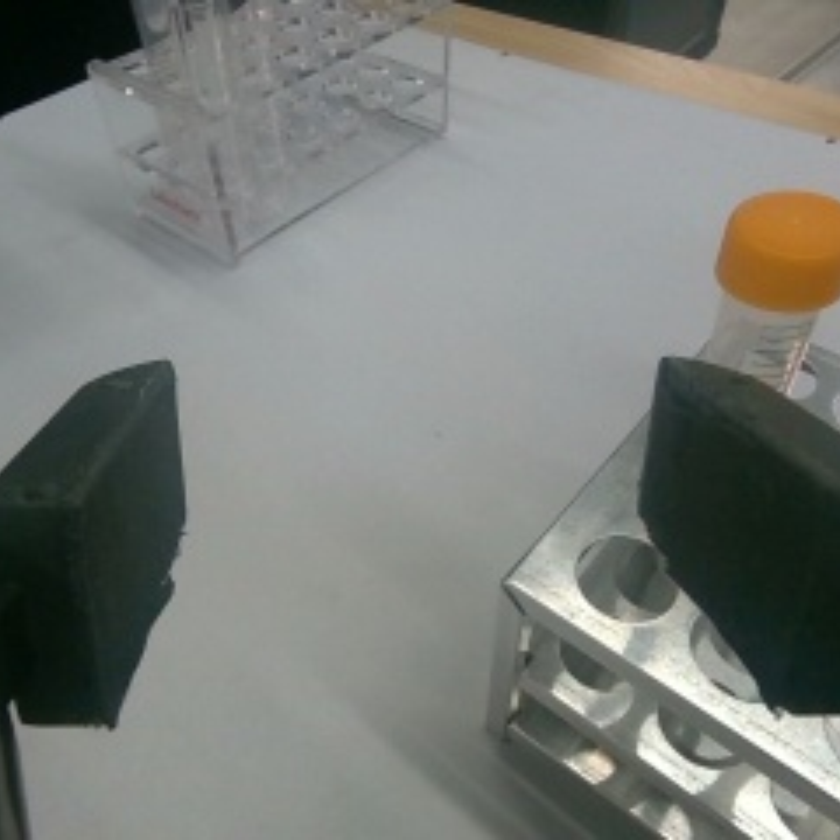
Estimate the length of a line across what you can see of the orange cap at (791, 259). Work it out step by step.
Real size ≈ 2.0 cm
Opposite edges: (791, 194), (791, 309)
Apparent size = 309 − 194 = 115 px
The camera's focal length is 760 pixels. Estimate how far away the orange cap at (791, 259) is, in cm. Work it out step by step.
Distance = focal length × real size / apparent size = 760 × 2.0 / 115 = 13.2 cm
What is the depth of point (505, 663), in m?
0.167
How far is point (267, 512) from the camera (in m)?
0.250
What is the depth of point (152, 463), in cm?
8.9
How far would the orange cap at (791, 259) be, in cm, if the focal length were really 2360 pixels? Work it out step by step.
Distance = focal length × real size / apparent size = 2360 × 2.0 / 115 = 41.0 cm
